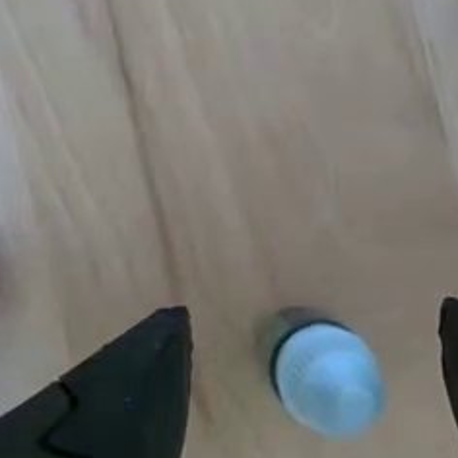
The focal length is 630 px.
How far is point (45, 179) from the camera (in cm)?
13.3
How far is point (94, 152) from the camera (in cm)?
13.4
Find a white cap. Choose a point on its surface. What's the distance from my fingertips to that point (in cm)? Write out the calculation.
Where the fingertips would meet: at (311, 318), depth ≈ 11.0 cm
White cap: at (328, 377), depth ≈ 9.7 cm
Ahead = object depth − fingertip depth = 9.7 − 11.0 = -1.3 cm
Right of the fingertips ≈ 0.2 cm
Down from the fingertips ≈ 0.7 cm
Straight-line distance = √(ahead² + right² + down²) = √((-1.3)² + 0.2² + 0.7²) = 1.5 cm
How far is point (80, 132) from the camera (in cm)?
13.4
